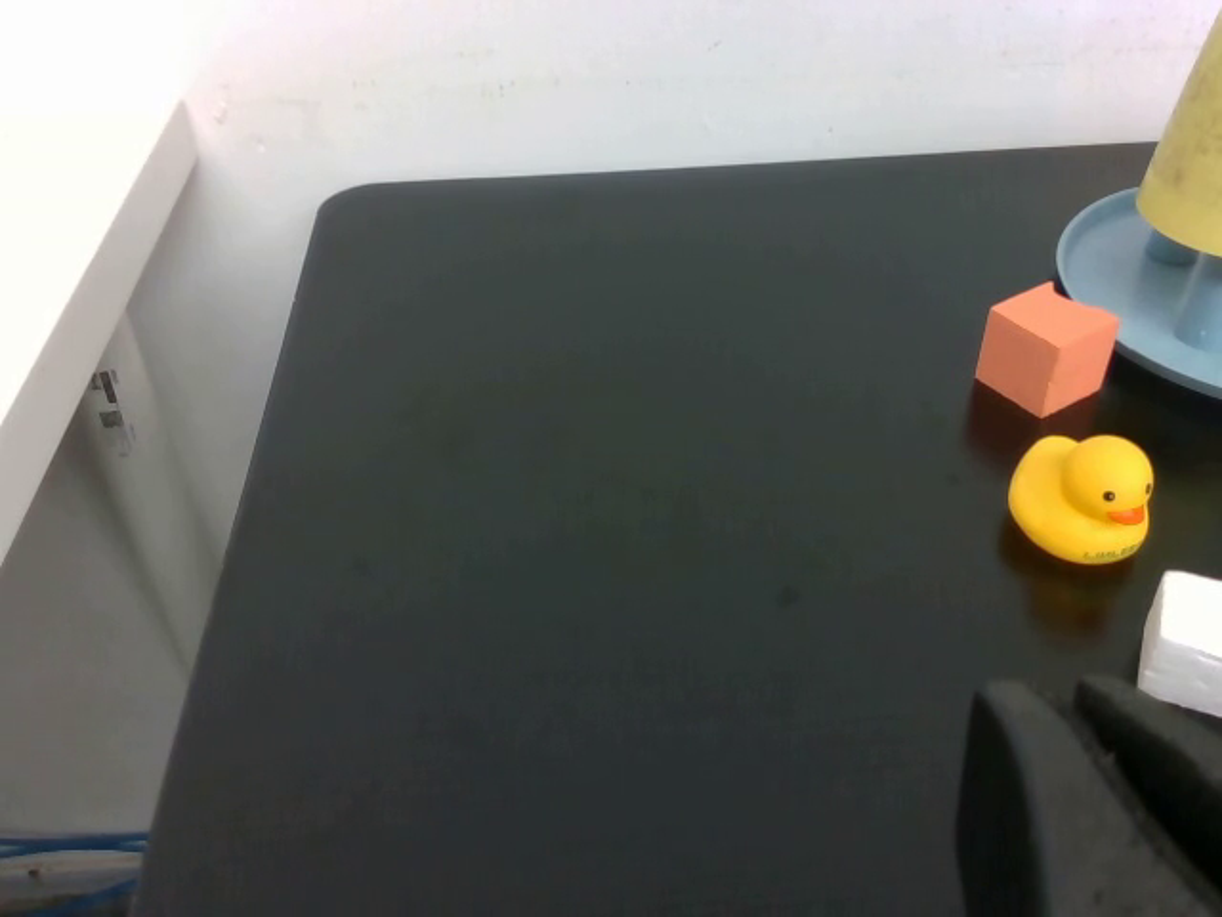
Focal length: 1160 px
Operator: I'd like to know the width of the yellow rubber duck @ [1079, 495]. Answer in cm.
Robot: 4.9 cm
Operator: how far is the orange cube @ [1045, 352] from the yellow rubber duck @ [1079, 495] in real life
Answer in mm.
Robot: 89 mm
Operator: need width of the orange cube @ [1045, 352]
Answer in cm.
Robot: 5.6 cm
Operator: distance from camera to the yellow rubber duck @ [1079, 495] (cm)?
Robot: 42.7 cm
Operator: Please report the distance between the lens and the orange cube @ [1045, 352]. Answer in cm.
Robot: 49.3 cm
